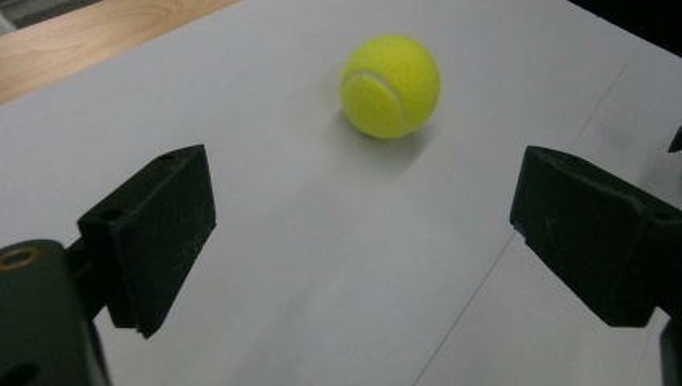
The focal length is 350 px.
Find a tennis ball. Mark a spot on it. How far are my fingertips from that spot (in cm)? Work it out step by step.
Where the fingertips would meet: at (356, 178), depth ≈ 10.8 cm
Tennis ball: at (390, 76), depth ≈ 20.6 cm
Forward = object depth - fingertip depth = 20.6 - 10.8 = 9.8 cm
Right of the fingertips ≈ 2.4 cm
Down from the fingertips ≈ -6.5 cm
Total distance = √(forward² + right² + down²) = √(9.8² + 2.4² + (-6.5)²) = 12.0 cm
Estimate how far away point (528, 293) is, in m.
0.210
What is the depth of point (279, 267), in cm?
19.8
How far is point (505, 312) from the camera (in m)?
0.202
